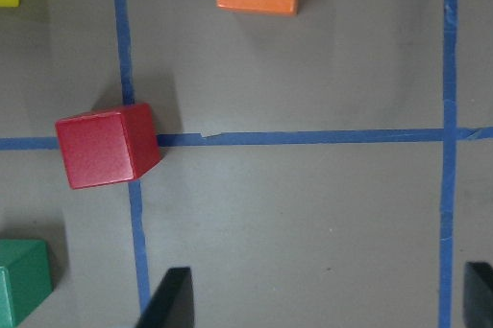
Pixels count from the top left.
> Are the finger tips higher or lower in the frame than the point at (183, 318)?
higher
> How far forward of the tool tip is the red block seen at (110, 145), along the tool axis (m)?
0.144 m
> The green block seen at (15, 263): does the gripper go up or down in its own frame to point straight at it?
down
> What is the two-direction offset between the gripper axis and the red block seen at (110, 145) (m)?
left by 0.135 m and up by 0.021 m
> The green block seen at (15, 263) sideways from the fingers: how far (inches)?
left by 8.6 in
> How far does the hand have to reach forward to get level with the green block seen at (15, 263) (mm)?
163 mm
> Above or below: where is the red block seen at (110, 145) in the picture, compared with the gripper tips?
above
